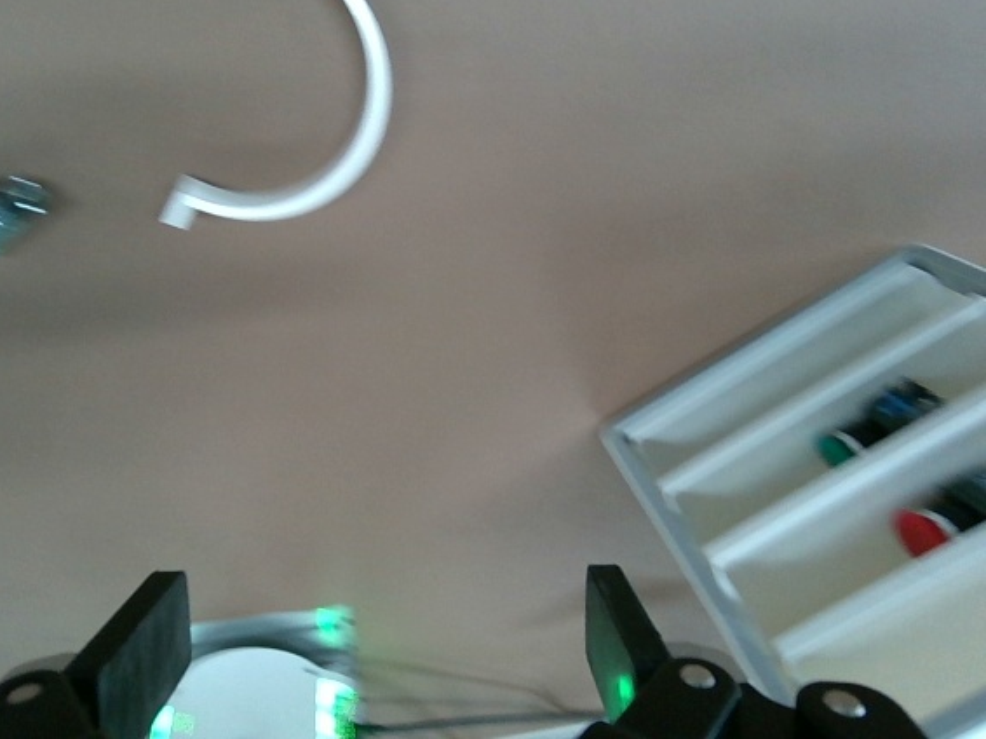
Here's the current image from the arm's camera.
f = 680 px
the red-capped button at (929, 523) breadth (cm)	3
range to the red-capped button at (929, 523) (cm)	40
